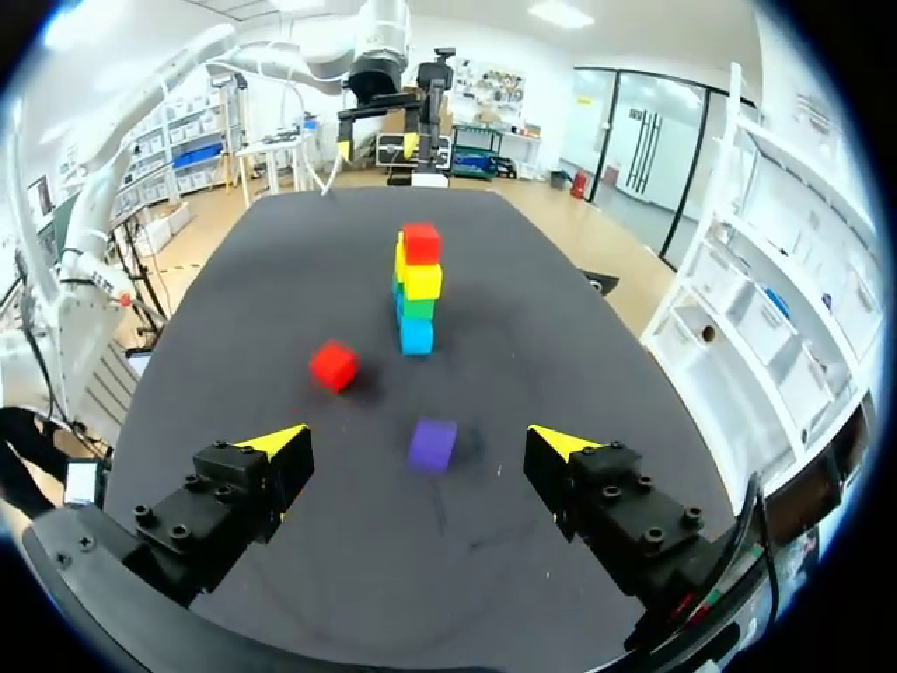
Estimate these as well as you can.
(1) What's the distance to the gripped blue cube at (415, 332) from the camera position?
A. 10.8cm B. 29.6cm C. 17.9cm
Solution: B
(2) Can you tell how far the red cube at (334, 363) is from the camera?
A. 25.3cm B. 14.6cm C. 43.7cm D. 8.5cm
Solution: A
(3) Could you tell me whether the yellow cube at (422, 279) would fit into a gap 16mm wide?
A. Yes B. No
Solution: B
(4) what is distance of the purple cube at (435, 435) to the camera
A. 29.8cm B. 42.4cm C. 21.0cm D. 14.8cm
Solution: C
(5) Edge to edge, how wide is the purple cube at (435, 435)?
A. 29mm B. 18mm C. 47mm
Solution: A
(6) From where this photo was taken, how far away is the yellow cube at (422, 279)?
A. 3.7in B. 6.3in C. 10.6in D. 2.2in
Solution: C
